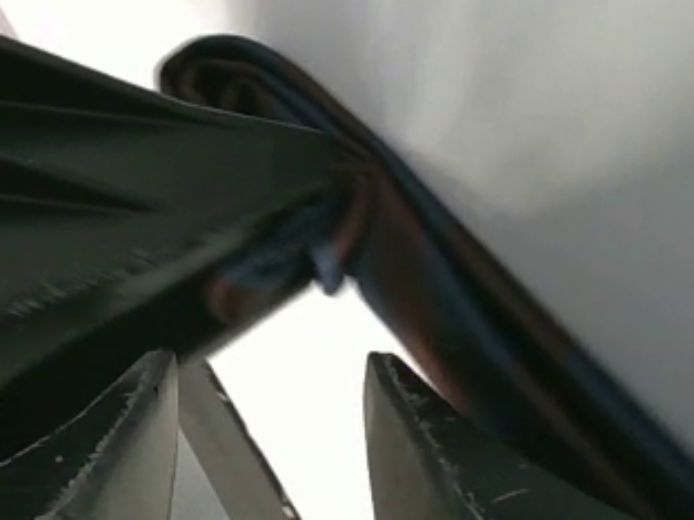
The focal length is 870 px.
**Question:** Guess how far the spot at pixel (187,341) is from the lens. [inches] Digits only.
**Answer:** 6.3

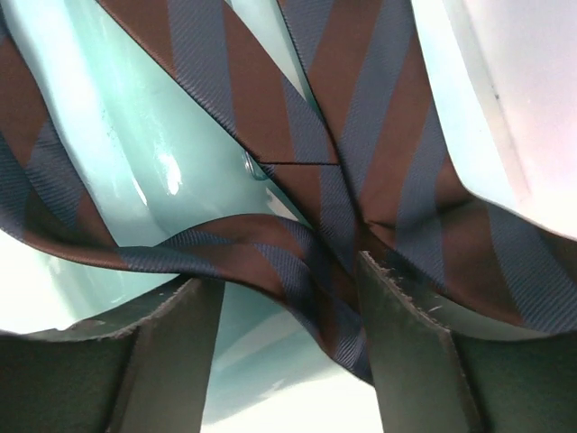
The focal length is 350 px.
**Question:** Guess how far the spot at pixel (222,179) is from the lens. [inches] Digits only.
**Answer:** 5.7

